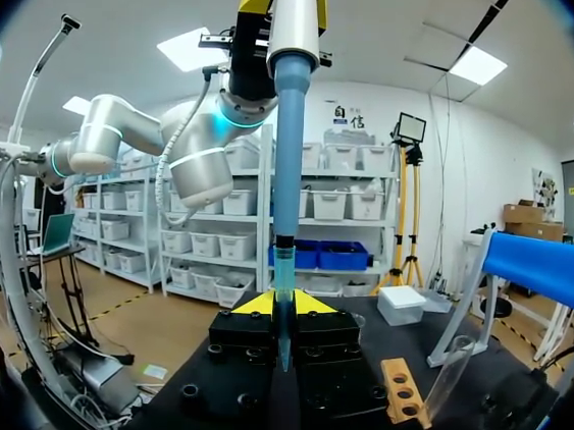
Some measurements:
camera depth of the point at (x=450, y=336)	0.26 m.
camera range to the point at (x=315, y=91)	2.29 m.
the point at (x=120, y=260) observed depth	2.23 m.
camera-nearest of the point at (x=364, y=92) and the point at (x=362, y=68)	The point at (x=362, y=68).
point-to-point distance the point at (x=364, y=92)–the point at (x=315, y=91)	0.61 m.
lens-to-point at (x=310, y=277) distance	2.10 m.
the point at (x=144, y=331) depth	1.31 m.
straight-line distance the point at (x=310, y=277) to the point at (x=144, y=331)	1.67 m.
